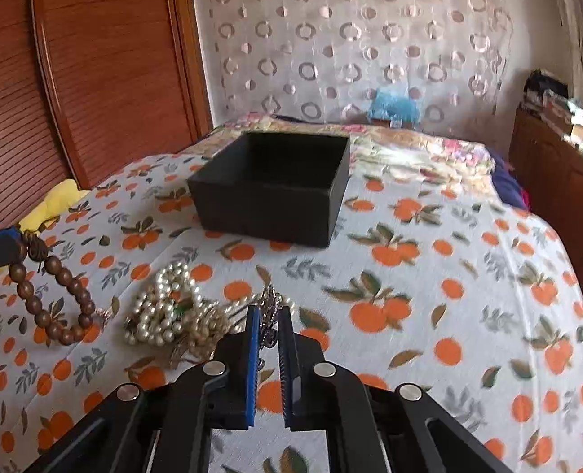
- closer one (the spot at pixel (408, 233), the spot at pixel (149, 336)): spot at pixel (149, 336)
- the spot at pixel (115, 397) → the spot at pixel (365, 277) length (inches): 7.3
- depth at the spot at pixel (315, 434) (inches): 4.8
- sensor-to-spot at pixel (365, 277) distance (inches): 8.1
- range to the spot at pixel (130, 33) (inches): 29.6
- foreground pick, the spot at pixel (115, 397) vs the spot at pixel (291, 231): spot at pixel (115, 397)
